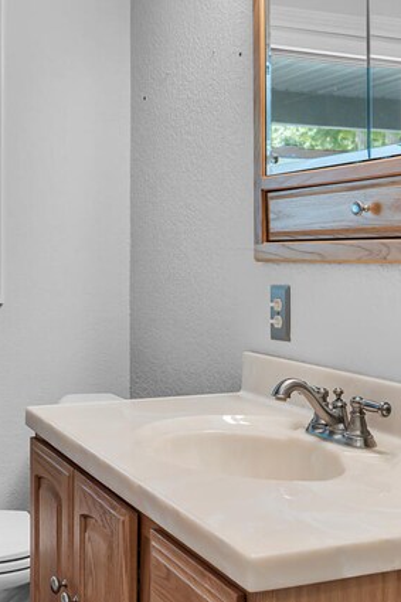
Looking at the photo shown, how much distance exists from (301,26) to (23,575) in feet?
4.77

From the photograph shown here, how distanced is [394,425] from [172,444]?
41 centimetres

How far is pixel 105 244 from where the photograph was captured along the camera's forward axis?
283cm

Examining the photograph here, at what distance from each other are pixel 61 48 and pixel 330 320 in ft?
4.69

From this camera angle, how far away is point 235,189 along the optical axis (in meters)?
2.21

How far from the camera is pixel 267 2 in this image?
2006 millimetres

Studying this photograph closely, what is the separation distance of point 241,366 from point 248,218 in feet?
1.25

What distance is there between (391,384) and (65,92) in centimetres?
160

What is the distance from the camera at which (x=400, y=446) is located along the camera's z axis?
1.57 meters

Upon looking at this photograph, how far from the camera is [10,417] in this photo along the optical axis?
2729 mm

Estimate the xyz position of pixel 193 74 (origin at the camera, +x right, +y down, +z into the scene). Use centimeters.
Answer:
(-2, -65, 240)

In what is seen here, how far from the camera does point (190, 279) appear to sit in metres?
2.46

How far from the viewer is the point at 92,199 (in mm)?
2804

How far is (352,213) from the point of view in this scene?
5.73 feet

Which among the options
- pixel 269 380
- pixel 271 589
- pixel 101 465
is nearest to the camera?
pixel 271 589

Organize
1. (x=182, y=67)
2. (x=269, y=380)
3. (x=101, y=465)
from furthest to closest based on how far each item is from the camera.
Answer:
(x=182, y=67) > (x=269, y=380) > (x=101, y=465)

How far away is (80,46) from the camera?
2.76 meters

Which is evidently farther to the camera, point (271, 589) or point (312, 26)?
point (312, 26)

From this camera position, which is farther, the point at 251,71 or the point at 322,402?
the point at 251,71

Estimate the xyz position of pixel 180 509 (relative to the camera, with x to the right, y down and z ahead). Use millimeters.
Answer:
(-29, 273, 1157)

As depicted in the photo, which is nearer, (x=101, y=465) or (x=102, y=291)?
(x=101, y=465)

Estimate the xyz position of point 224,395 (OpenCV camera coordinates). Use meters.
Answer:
(0.05, 0.22, 2.07)

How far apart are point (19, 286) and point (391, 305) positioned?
1.40 meters
